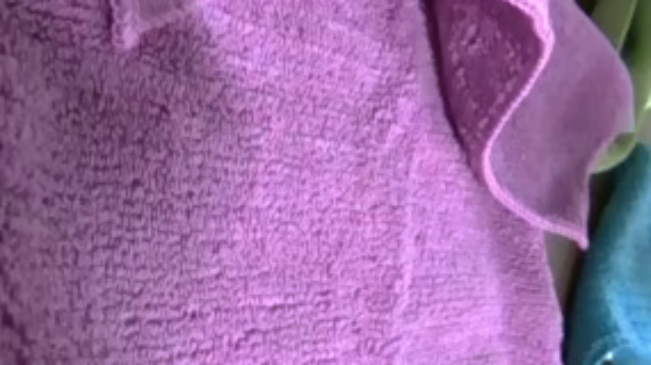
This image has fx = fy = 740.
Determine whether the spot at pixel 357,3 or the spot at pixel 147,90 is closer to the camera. spot at pixel 147,90
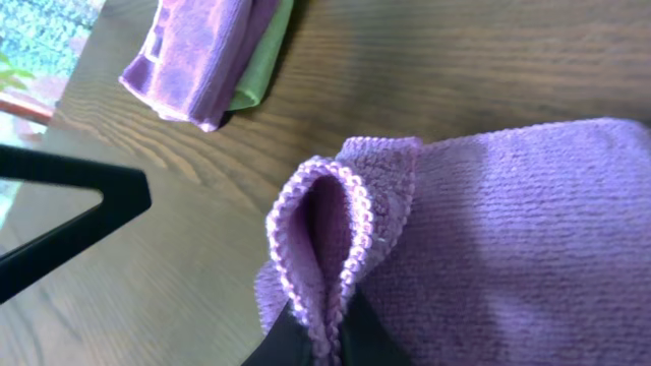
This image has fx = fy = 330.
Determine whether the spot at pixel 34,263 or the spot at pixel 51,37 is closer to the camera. spot at pixel 34,263
